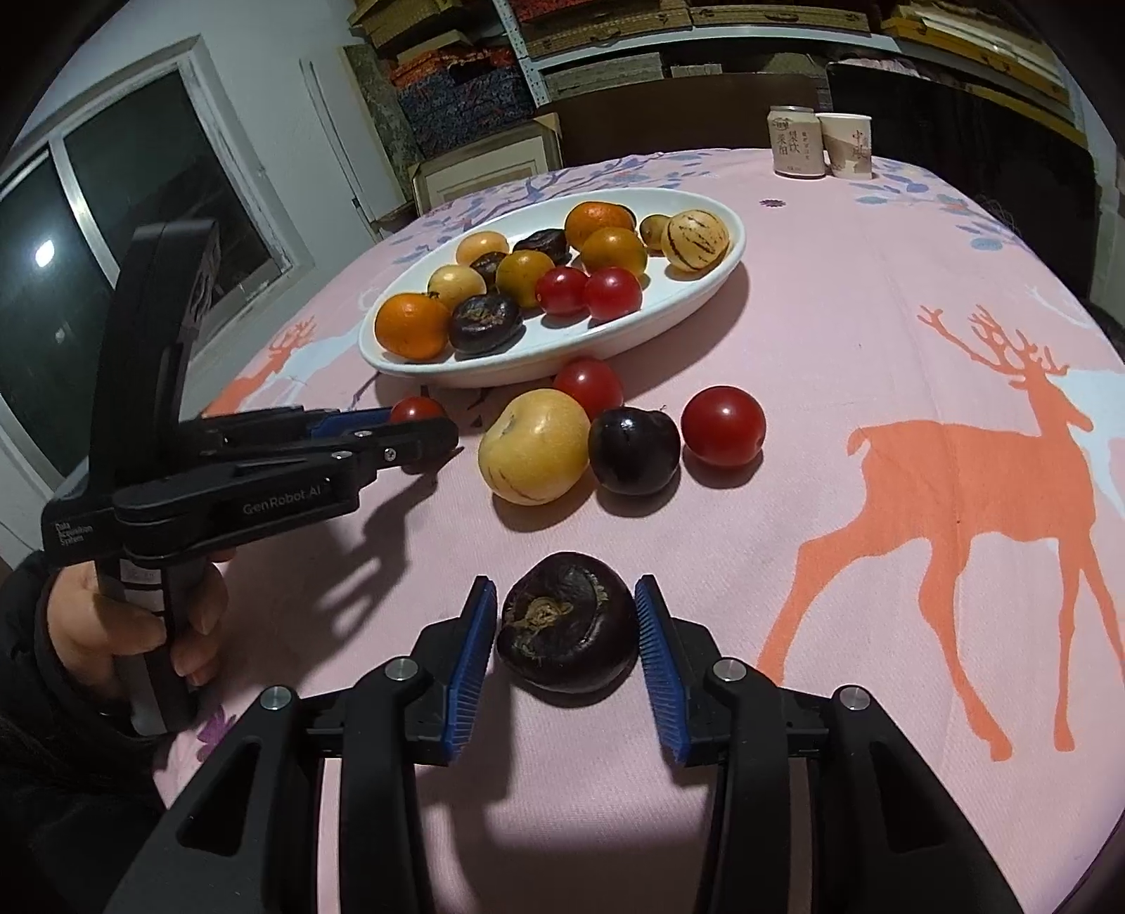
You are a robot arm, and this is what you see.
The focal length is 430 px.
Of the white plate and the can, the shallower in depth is the white plate.
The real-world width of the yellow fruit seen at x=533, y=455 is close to 0.036 m.
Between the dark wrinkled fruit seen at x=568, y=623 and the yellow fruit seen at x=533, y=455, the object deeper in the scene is the yellow fruit.
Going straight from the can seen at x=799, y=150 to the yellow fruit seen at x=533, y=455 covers 0.491 m.
